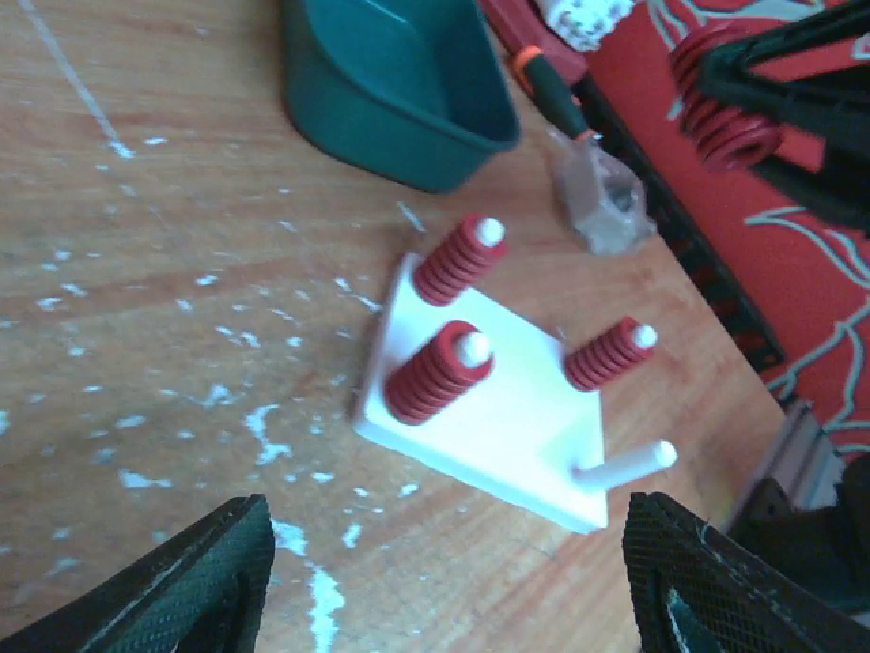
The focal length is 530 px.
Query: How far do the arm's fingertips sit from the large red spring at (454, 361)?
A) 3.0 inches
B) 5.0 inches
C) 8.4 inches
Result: B)
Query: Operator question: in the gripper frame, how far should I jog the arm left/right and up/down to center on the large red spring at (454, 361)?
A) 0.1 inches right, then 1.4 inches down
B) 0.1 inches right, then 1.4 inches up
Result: A)
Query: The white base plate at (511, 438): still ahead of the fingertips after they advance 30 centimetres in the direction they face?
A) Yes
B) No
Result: B)
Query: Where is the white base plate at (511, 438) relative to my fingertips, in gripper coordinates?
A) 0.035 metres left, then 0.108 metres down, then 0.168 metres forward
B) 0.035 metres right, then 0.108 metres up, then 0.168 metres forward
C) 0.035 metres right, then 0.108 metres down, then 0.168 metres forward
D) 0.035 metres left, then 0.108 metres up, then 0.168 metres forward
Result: C)
